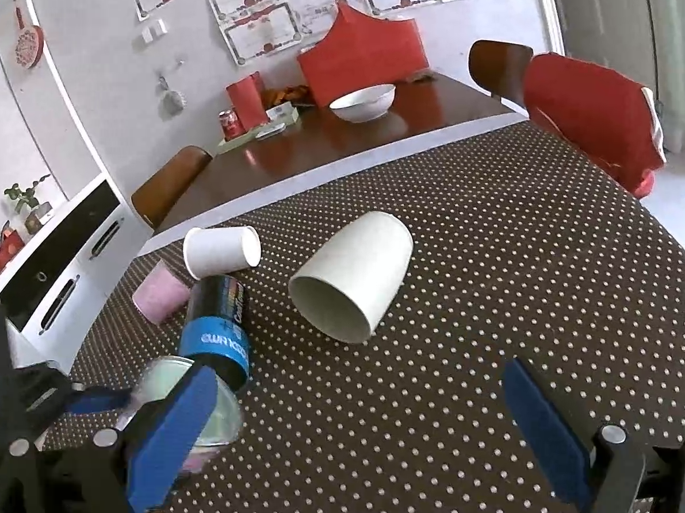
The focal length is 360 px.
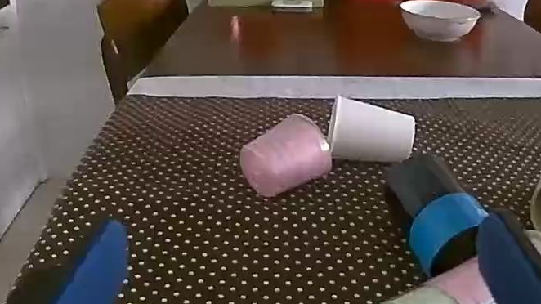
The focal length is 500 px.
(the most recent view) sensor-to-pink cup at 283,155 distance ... 475 mm
